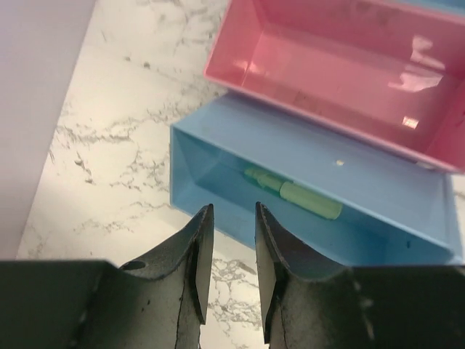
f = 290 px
**Question:** How far is the light blue bin at pixel x=397, y=218 from me, looking through this camera?
A) 0.068m
B) 0.141m
C) 0.294m
D) 0.033m
**Answer:** B

**Question:** Is the glossy pink bin at pixel x=372, y=69 within a radius of 0.27m around the gripper fingertips?
A) No
B) Yes
**Answer:** B

**Question:** You're trying to reach the light blue bin at pixel x=397, y=218. Move left or right?
A) right
B) left
**Answer:** A

